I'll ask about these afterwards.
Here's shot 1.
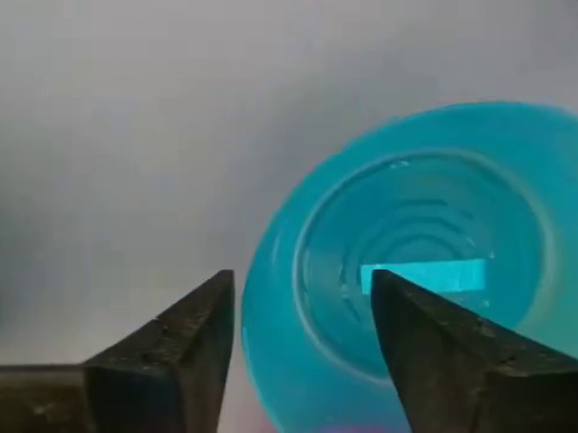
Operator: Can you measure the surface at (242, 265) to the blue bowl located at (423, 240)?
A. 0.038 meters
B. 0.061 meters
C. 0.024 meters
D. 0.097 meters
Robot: B. 0.061 meters
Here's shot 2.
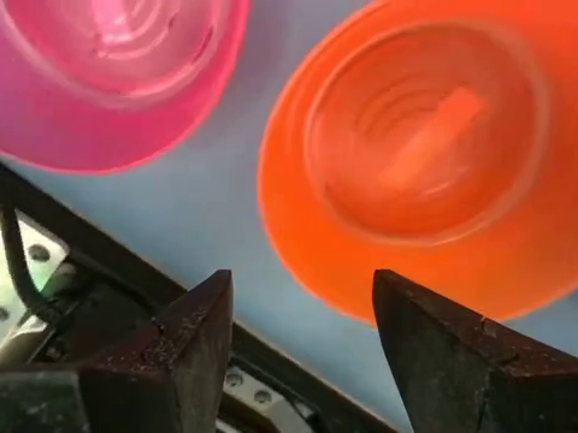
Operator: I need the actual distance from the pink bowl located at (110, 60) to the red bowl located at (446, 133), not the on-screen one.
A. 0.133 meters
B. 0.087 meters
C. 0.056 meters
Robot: A. 0.133 meters
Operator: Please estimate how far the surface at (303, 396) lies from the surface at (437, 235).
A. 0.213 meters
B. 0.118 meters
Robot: B. 0.118 meters
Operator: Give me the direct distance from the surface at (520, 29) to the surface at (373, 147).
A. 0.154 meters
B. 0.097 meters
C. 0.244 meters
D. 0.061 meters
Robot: D. 0.061 meters
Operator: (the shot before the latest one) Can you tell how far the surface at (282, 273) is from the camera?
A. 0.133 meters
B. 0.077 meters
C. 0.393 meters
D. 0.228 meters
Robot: A. 0.133 meters
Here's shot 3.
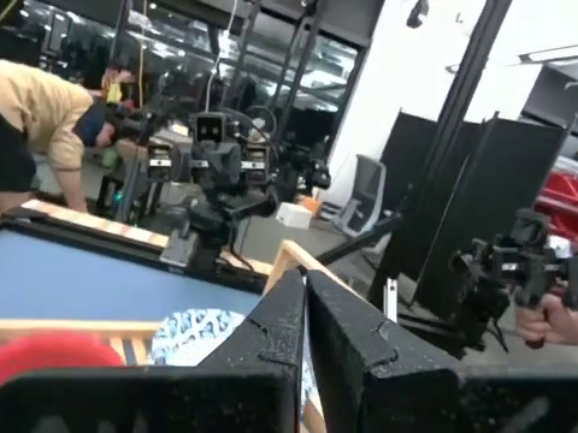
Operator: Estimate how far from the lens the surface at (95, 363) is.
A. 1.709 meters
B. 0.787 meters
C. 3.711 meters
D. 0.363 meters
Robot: D. 0.363 meters
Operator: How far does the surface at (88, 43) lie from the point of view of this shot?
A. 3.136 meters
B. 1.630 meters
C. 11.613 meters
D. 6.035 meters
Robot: A. 3.136 meters
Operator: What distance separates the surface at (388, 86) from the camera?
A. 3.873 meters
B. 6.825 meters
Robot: A. 3.873 meters
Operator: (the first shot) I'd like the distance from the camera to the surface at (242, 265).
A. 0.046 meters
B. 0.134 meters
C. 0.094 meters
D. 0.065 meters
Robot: B. 0.134 meters
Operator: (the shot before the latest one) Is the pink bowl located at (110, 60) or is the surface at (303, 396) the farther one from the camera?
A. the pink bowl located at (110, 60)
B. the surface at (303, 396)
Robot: B. the surface at (303, 396)
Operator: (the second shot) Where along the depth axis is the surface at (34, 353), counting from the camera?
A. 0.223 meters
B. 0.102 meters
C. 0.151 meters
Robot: C. 0.151 meters
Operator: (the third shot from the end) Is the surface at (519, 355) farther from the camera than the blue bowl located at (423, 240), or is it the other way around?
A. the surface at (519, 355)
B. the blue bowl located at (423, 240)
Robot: B. the blue bowl located at (423, 240)
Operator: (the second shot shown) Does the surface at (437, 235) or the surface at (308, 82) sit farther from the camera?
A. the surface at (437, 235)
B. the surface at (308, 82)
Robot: A. the surface at (437, 235)
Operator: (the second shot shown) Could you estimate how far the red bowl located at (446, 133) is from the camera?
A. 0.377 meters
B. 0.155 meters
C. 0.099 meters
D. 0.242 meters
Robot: B. 0.155 meters
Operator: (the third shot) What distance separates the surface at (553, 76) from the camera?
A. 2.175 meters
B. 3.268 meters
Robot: B. 3.268 meters
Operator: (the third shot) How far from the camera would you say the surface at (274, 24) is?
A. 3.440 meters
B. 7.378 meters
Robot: A. 3.440 meters
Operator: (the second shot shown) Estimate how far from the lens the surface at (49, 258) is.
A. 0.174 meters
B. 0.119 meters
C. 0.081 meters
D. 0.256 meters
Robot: A. 0.174 meters
